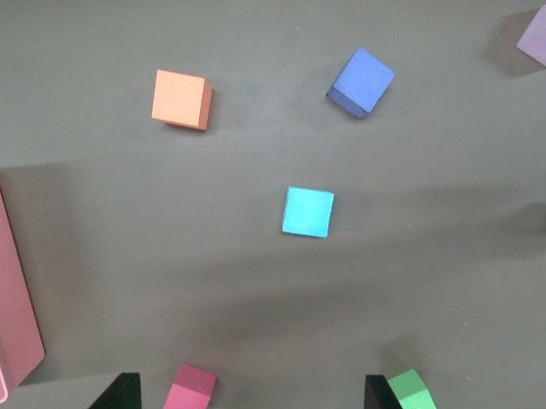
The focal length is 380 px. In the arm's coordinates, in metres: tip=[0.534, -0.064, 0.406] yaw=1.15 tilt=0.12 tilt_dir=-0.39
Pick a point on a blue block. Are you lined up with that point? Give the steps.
Blue block: at (366, 77)
Going straight down, the gripper lands at: (270, 224)
Error right in the image ≈ 0.125 m
Error up in the image ≈ 0.193 m
Image right, in the arm's axes = (cos(yaw), sin(yaw)) = (cos(1.15), sin(1.15)) = (0.408, 0.913)
Image up, in the arm's axes = (-sin(yaw), cos(yaw)) = (-0.913, 0.408)
Move = error right × image right + error up × image up = 0.125 × (0.408, 0.913) + 0.193 × (-0.913, 0.408) = (-0.125, 0.193) m
Target = tip + move = (0.534, -0.064) + (-0.125, 0.193) = (0.409, 0.129) m
Length of the move = √((-0.125)² + 0.193²) = 0.230 m
Lined up (within 0.02 m)? 0.230 ≥ 0.02, so no
